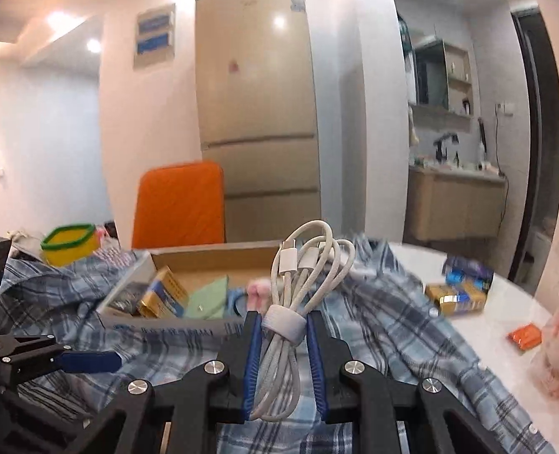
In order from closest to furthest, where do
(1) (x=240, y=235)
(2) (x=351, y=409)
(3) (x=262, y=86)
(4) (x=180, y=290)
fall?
(2) (x=351, y=409) → (4) (x=180, y=290) → (3) (x=262, y=86) → (1) (x=240, y=235)

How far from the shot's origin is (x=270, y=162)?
109.6cm

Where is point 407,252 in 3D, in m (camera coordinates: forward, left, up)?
(0.451, -0.248, -0.045)

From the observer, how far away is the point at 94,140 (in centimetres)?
261.1

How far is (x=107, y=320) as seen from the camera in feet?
0.82

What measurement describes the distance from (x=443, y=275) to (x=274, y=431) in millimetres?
365

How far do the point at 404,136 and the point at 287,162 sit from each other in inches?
24.30

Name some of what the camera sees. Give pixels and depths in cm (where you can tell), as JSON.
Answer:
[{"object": "orange chair", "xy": [180, 204], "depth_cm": 71.9}, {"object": "coiled white cable", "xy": [309, 263]}]

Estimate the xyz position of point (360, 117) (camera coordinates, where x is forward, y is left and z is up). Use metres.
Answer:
(1.191, -0.409, 0.574)

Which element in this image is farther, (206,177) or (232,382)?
(206,177)

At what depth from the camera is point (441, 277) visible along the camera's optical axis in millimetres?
362

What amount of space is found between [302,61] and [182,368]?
116.1cm

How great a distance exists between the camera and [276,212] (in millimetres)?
1167

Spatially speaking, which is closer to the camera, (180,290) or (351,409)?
(351,409)

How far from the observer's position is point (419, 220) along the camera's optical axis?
4.245 feet

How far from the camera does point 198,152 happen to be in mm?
1550

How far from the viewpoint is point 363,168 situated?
4.065 feet

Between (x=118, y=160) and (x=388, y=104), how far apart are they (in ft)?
5.69
